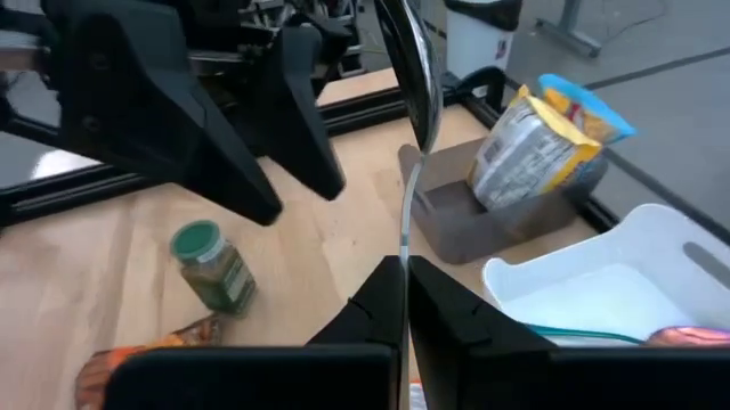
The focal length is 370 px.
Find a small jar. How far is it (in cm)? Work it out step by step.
Location: (217, 273)
Edges: (192, 286), (237, 250)
Size in the image = √((237 - 192)² + (286 - 250)²) = 58 px
Actual size ≈ 5.1 cm
Distance = focal length × actual size / size in the image = 370 × 5.1 / 58 = 32.5 cm
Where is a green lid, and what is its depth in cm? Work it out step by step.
Location: (196, 239)
Edges: (172, 243), (222, 239)
Size in the image = √((222 - 172)² + (243 - 239)²) = 50 px
Actual size ≈ 4.4 cm
Distance = focal length × actual size / size in the image = 370 × 4.4 / 50 = 32.6 cm
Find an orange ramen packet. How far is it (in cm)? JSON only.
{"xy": [201, 334], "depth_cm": 36.4}
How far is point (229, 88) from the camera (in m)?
0.178
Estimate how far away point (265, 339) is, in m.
0.365
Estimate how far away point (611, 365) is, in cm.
3.4
